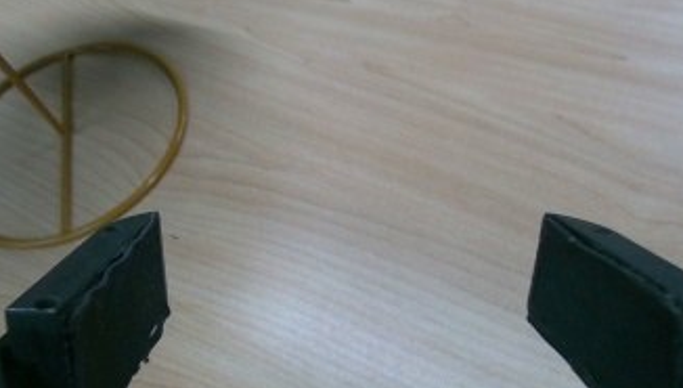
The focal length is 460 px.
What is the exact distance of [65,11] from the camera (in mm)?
360

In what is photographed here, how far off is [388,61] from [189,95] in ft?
0.43

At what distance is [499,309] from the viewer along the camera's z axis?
21.5 centimetres

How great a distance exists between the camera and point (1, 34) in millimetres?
352

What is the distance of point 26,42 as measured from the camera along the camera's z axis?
344mm

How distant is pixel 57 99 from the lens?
30.7 cm

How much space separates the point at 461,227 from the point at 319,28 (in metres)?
0.18

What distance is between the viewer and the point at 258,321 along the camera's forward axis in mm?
219

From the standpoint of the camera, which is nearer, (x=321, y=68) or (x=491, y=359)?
(x=491, y=359)

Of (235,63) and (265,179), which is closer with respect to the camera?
(265,179)

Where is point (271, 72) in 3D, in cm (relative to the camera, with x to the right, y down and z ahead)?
(-4.7, -8.1, 30.3)

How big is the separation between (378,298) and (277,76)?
0.532 ft

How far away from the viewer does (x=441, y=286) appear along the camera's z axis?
222 mm

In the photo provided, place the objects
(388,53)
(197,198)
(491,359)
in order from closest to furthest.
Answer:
(491,359), (197,198), (388,53)

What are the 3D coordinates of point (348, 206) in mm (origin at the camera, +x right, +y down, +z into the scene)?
(3, 7, 247)

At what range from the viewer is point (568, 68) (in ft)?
0.94

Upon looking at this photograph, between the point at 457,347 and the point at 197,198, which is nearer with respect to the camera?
the point at 457,347

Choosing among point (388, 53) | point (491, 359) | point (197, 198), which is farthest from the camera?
point (388, 53)

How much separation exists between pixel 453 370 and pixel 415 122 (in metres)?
0.14

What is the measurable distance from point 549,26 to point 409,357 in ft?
0.76

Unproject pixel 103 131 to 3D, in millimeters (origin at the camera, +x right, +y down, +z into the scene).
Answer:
(-155, -41, 287)

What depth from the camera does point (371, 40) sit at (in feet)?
1.02

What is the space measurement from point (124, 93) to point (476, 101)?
0.23 metres
